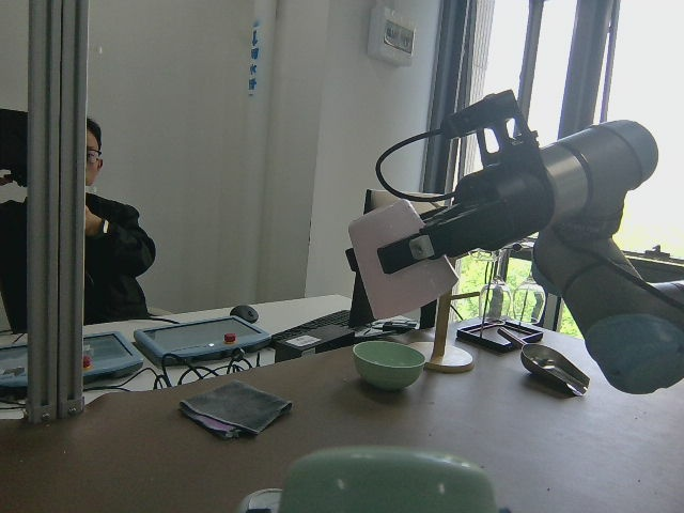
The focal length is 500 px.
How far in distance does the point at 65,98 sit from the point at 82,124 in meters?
0.03

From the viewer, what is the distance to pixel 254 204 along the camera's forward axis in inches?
103.97

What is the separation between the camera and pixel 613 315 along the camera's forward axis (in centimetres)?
47.4

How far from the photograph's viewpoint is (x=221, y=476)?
0.59 meters

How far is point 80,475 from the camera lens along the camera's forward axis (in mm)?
562

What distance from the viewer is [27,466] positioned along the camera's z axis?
0.56m

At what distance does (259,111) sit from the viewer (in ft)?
8.48

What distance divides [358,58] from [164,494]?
236.9 centimetres

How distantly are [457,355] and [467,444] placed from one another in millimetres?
360

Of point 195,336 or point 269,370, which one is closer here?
point 269,370

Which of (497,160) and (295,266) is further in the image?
(295,266)

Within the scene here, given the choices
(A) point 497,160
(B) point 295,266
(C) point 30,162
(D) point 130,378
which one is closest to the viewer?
(A) point 497,160

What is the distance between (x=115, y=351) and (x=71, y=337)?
49.4 centimetres

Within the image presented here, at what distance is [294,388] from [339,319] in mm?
722

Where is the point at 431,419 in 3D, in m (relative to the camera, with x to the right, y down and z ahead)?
(0.141, 0.254, 0.788)

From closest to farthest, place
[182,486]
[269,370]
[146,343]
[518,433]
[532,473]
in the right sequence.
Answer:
[182,486] < [532,473] < [518,433] < [269,370] < [146,343]

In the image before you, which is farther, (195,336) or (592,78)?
(592,78)

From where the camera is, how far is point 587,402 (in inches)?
36.11

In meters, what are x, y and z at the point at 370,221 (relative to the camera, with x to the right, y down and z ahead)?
(0.023, -0.032, 0.416)

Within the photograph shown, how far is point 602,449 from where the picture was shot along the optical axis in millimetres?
742

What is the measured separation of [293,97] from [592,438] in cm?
212.5

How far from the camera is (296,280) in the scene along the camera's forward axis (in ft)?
8.48

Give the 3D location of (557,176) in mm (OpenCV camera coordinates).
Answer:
(185, -71, 428)
